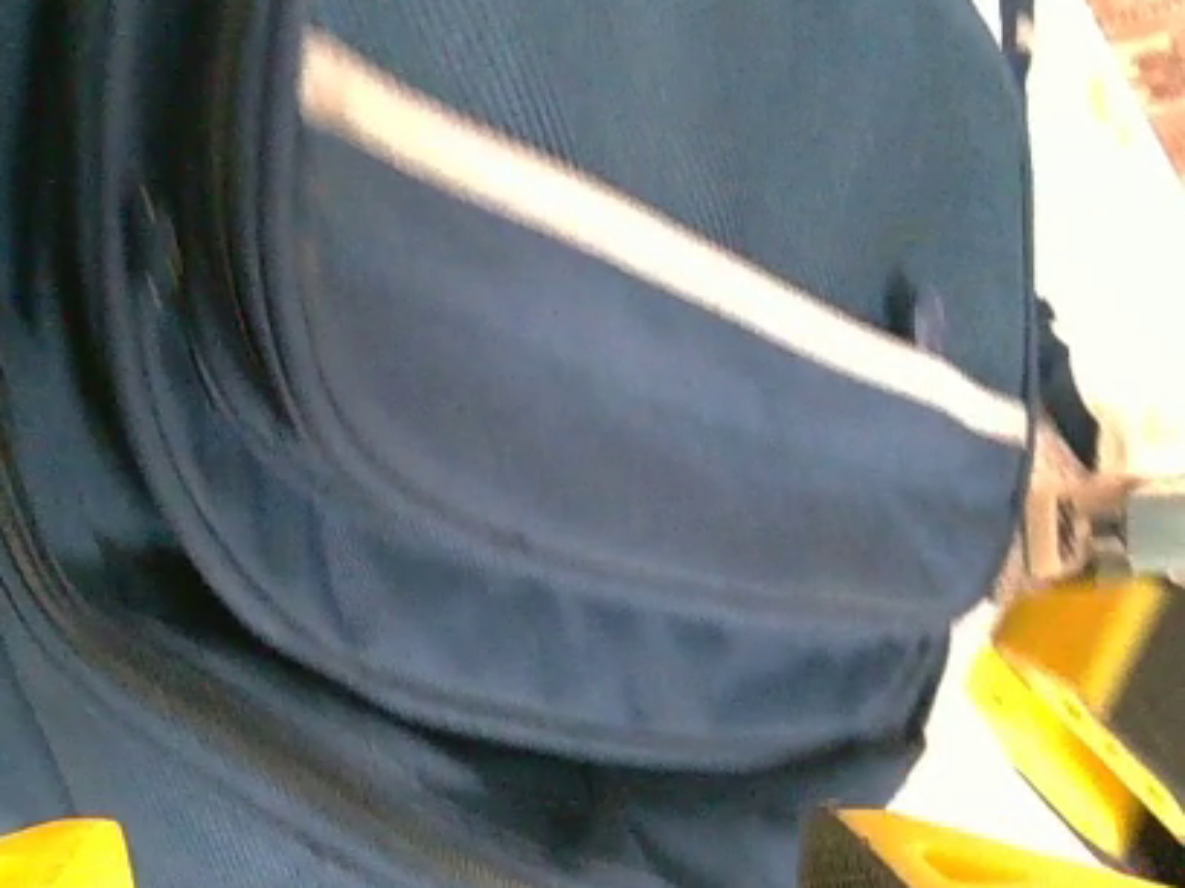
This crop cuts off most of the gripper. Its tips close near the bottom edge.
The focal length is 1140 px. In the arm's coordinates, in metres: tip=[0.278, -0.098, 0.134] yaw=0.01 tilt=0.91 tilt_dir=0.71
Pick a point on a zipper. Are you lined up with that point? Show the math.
Zipper: at (103, 645)
Going straight down, the gripper lands at: (33, 747)
Error right in the picture ≈ 0.003 m
Error up in the picture ≈ 0.014 m
Picture right, in the arm's axes = (cos(yaw), sin(yaw)) = (cos(0.01), sin(0.01)) = (1.000, 0.010)
Picture up, in the arm's axes = (-sin(yaw), cos(yaw)) = (-0.010, 1.000)
Move = error right * picture right + error up * picture up = 0.003 * (1.000, 0.010) + 0.014 * (-0.010, 1.000) = (0.003, 0.014) m
Target = tip + move = (0.278, -0.098) + (0.003, 0.014) = (0.281, -0.084) m
Distance to move = sqrt(0.003^2 + 0.014^2) = 0.014 m
Lined up (within 0.02 m)? 0.014 < 0.02, so yes
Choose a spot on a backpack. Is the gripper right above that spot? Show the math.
Backpack: at (399, 224)
Going straight down, the gripper lands at: (33, 747)
Error right in the picture ≈ 0.035 m
Error up in the picture ≈ 0.072 m
Picture right, in the arm's axes = (cos(yaw), sin(yaw)) = (cos(0.01), sin(0.01)) = (1.000, 0.010)
Picture up, in the arm's axes = (-sin(yaw), cos(yaw)) = (-0.010, 1.000)
Move = error right * picture right + error up * picture up = 0.035 * (1.000, 0.010) + 0.072 * (-0.010, 1.000) = (0.034, 0.072) m
Target = tip + move = (0.278, -0.098) + (0.034, 0.072) = (0.312, -0.026) m
Distance to move = sqrt(0.034^2 + 0.072^2) = 0.080 m
Lined up (within 0.02 m)? 0.080 >= 0.02, so no
